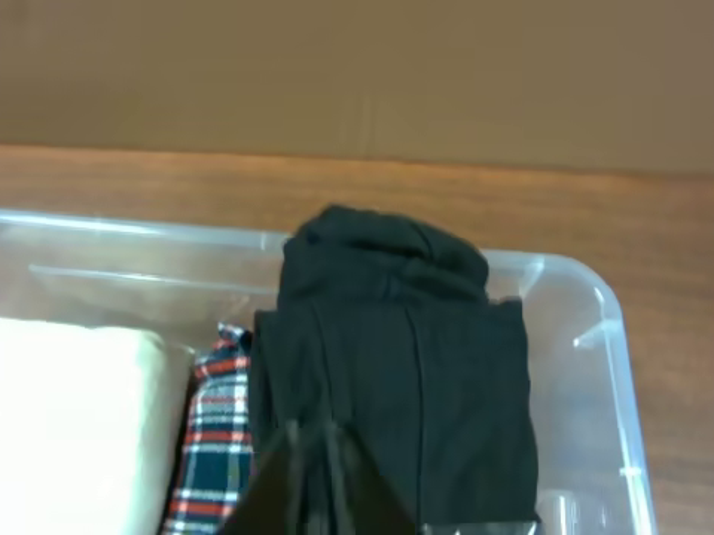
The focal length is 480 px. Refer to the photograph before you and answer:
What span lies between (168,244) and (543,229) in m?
0.291

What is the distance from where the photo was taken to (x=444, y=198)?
404 mm

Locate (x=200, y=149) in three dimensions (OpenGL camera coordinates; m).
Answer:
(-0.138, 0.104, -0.416)

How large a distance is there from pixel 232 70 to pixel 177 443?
0.250 m

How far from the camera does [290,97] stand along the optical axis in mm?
359

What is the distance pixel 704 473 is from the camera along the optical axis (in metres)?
0.310

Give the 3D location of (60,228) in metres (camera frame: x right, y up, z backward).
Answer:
(-0.141, 0.019, -0.220)

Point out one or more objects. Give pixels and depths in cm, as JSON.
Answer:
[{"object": "black garment", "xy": [406, 357], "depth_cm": 17.8}]

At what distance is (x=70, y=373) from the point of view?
0.805ft

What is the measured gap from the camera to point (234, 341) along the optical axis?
266 mm

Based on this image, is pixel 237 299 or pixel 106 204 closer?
pixel 237 299

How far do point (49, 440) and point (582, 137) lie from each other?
1.350 feet

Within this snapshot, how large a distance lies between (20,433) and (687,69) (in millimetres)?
451

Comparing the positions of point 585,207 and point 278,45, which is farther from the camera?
point 585,207

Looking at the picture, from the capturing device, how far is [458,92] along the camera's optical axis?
1.149 ft

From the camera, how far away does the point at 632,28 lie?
30.1 centimetres

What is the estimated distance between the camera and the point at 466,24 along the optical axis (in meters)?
0.301

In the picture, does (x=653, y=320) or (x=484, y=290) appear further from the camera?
(x=653, y=320)
